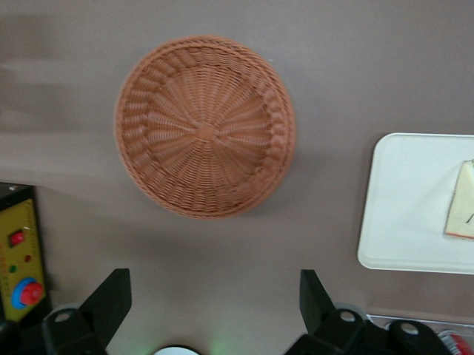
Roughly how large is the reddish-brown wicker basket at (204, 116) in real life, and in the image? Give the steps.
Real size ≈ 28.8 cm
Opposite edges: (205, 36), (205, 218)
Apparent size = 218 - 36 = 182 px
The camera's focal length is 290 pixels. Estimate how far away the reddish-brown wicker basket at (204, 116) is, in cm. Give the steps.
Distance from the camera = focal length · real size / apparent size = 290 · 28.8 / 182 = 45.9 cm
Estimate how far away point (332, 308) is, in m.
0.115
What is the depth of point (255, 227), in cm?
56.0
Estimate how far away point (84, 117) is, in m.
0.522
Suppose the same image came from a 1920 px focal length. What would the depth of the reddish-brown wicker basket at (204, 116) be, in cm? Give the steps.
Distance from the camera = focal length · real size / apparent size = 1920 · 28.8 / 182 = 303.8 cm
